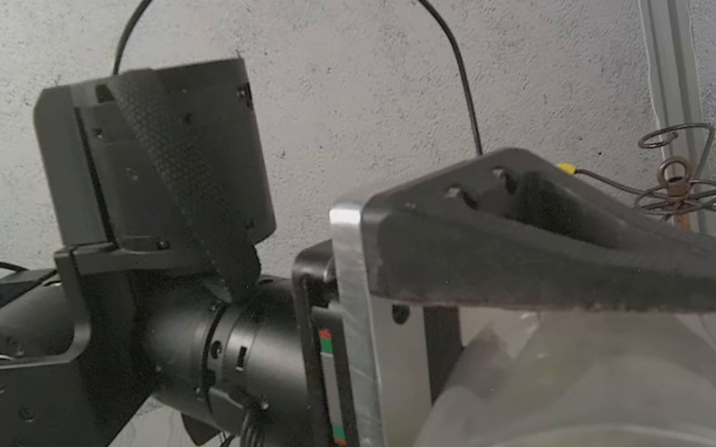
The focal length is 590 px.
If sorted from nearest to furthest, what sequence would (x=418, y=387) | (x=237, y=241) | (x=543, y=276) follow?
(x=543, y=276)
(x=418, y=387)
(x=237, y=241)

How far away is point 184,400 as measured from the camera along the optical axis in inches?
7.91

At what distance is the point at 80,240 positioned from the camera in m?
0.21

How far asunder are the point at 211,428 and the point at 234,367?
1.87 inches

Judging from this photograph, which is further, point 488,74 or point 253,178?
point 488,74

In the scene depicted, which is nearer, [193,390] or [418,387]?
[418,387]

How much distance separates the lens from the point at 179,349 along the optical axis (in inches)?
7.77

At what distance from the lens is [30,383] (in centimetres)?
19.9

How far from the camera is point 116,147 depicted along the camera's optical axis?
0.19 meters

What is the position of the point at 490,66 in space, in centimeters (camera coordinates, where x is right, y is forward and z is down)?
(13.3, 59.9, -14.4)

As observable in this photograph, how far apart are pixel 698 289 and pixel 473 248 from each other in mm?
38

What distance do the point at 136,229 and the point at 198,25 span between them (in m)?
0.41

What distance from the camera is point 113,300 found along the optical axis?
0.21 meters

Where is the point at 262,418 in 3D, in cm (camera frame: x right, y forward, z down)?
(-2.8, 17.3, 5.5)

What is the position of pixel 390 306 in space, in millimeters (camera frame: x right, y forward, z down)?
(7, 125, 17)

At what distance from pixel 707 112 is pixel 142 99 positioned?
585 millimetres

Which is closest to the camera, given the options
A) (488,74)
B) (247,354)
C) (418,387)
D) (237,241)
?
(418,387)

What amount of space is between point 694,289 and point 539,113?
54.3cm

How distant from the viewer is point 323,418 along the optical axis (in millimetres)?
144

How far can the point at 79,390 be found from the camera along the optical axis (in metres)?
0.20

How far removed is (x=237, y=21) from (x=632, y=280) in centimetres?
52.3

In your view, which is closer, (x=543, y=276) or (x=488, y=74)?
(x=543, y=276)

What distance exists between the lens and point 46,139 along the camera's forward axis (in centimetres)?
20.0
